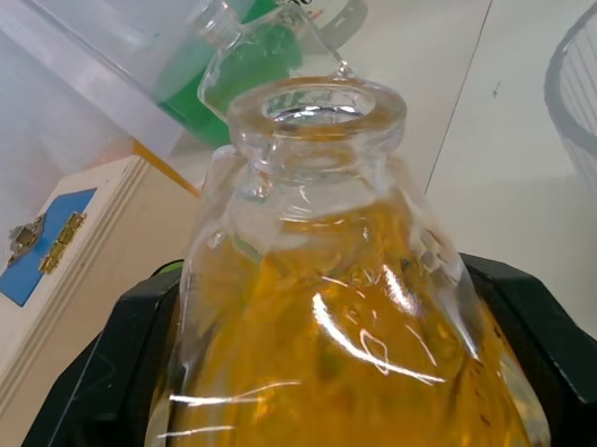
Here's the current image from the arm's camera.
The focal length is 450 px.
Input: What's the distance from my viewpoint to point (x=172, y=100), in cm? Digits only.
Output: 38.7
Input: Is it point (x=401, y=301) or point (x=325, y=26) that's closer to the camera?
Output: point (x=401, y=301)
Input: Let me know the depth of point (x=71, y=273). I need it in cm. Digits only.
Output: 16.6
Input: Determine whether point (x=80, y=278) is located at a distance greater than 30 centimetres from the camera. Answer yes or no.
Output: no
